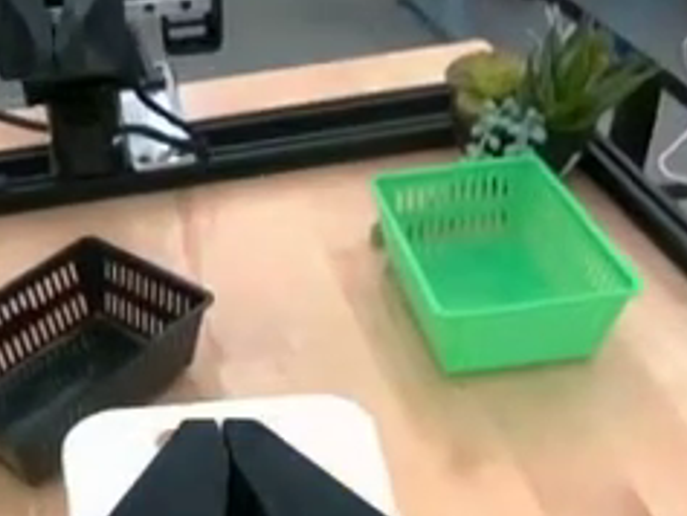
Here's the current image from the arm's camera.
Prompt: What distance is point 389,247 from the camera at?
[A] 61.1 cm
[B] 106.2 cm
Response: A

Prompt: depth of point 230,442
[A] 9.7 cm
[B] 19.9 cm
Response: A

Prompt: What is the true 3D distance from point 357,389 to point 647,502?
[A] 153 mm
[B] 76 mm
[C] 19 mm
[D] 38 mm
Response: A

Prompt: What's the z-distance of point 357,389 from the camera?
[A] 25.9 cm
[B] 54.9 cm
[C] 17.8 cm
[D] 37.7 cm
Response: B

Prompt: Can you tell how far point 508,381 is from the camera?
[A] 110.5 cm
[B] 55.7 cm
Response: B

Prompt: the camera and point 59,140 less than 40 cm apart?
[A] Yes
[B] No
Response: B

